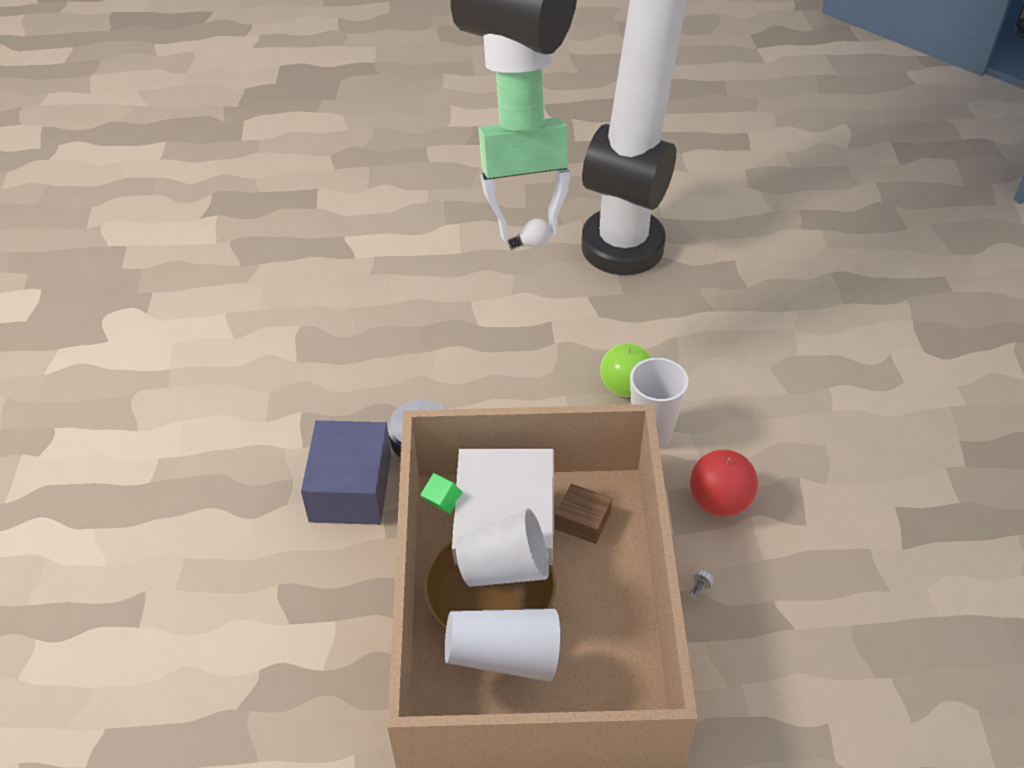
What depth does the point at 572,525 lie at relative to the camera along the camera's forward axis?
4.464ft

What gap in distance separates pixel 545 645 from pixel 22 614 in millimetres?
622

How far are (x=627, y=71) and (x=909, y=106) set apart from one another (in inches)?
27.86

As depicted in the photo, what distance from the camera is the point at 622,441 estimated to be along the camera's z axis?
54.98 inches

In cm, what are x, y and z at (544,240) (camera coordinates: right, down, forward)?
(3.8, -16.9, 133.3)

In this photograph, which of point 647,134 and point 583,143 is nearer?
point 647,134

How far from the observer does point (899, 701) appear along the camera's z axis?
1.23 m

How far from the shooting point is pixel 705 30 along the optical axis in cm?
212.4

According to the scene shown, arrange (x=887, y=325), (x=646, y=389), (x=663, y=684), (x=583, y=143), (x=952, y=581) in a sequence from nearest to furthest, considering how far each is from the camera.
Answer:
(x=663, y=684) → (x=952, y=581) → (x=646, y=389) → (x=887, y=325) → (x=583, y=143)

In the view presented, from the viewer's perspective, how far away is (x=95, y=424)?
59.22 inches

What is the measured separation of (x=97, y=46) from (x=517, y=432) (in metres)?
1.27

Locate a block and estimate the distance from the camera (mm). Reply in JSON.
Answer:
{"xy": [583, 513], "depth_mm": 1360}

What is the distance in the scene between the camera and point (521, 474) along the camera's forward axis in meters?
1.32

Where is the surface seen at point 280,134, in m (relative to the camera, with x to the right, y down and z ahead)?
(-0.393, -0.424, 1.924)

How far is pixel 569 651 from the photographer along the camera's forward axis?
1.27 m

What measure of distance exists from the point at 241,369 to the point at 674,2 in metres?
0.75

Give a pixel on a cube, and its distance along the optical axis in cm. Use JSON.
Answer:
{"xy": [441, 493], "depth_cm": 128.6}

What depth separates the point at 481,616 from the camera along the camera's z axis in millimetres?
1177

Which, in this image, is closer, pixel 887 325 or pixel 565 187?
pixel 565 187
